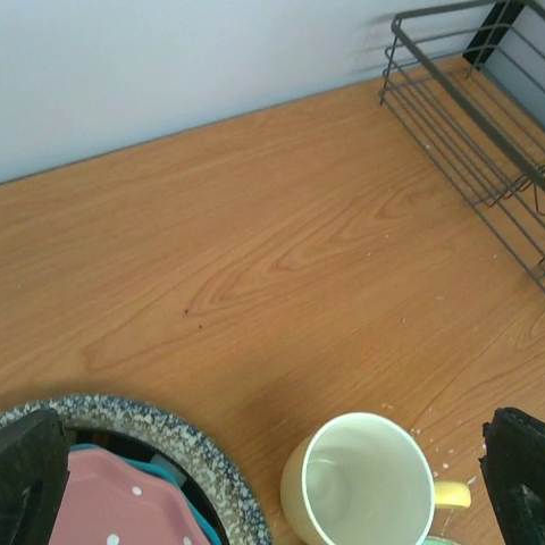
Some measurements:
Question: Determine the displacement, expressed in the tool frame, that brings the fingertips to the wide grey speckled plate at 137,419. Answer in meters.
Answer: left: 0.097 m / down: 0.161 m / forward: 0.177 m

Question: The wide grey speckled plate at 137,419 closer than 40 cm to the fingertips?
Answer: yes

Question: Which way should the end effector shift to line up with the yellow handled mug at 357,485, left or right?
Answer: right

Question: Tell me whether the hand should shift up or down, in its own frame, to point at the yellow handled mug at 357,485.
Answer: down

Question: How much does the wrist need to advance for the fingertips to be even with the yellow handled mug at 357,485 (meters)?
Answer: ~0.165 m

